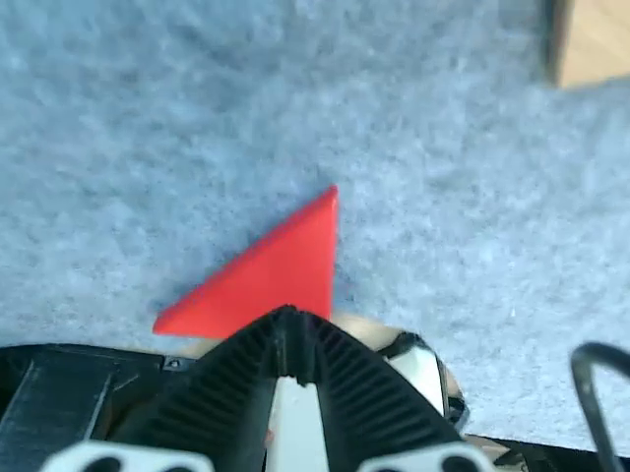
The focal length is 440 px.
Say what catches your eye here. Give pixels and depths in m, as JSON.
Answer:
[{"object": "red triangle", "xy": [271, 270], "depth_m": 0.144}]

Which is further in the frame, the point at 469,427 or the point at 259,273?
the point at 469,427

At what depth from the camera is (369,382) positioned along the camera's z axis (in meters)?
0.096

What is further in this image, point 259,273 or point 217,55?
point 259,273

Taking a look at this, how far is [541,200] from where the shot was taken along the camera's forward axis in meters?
0.133

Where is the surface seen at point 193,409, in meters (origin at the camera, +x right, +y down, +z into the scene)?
(-0.026, 0.034, 0.087)

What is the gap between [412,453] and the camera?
0.077 meters

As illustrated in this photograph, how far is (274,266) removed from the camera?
0.143m

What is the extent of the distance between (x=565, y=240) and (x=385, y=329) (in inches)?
2.84

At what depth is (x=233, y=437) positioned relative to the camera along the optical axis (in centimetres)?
8.2

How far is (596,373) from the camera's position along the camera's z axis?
202 millimetres

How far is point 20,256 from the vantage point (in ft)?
0.474

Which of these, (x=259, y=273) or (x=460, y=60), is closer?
(x=460, y=60)

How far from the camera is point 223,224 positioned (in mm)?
137

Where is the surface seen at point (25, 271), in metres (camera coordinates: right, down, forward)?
(-0.101, 0.012, 0.150)

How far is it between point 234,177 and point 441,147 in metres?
0.058

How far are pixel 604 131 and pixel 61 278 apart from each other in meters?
0.173
